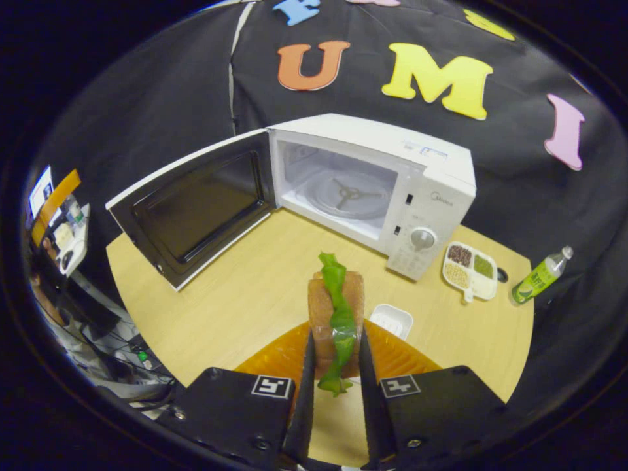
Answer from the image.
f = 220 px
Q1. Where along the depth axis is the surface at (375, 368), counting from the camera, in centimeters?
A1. 7.6 centimeters

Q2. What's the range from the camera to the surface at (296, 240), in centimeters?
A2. 48.0 centimeters

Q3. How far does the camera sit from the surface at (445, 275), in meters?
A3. 0.383 meters

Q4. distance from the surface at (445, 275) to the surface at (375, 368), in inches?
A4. 15.8 inches

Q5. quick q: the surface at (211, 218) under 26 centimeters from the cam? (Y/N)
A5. N

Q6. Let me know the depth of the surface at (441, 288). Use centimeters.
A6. 36.8 centimeters

